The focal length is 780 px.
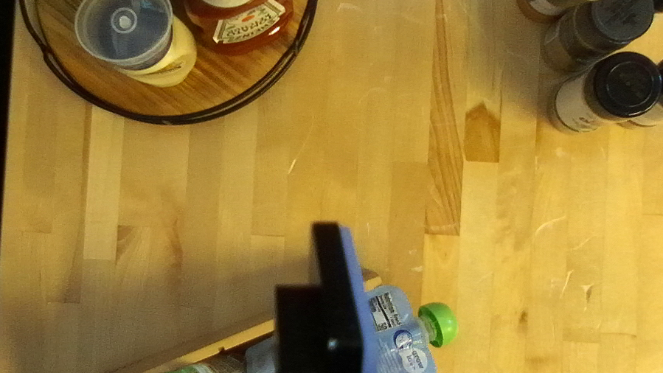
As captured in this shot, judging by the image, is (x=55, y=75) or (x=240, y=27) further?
(x=55, y=75)

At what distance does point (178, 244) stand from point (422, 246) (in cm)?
20.1

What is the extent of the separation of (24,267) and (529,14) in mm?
466

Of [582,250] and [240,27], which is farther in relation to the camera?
[582,250]

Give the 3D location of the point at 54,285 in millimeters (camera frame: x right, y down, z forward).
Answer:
(-234, 84, 633)

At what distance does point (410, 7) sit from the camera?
65.0 centimetres

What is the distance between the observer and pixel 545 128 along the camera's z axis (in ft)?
2.13

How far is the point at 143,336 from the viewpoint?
2.077 feet

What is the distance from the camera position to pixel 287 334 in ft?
0.41

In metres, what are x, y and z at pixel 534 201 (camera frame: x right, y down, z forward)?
(0.161, 0.012, 0.645)

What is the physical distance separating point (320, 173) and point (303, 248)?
0.209 feet

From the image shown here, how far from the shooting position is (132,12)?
0.47m

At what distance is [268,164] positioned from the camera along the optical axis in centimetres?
64.2

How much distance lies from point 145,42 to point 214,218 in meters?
0.20

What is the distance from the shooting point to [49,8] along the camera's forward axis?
62.0cm

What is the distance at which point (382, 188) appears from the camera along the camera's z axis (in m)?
0.64

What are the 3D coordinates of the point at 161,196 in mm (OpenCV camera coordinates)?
(-143, 8, 638)

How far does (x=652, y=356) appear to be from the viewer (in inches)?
25.25

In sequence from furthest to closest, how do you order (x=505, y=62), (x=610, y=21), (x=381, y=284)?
(x=505, y=62), (x=381, y=284), (x=610, y=21)

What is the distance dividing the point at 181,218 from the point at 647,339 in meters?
0.38

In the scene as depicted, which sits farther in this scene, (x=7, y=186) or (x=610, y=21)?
(x=7, y=186)

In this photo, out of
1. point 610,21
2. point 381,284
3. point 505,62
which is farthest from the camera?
point 505,62

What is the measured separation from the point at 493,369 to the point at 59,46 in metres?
0.44
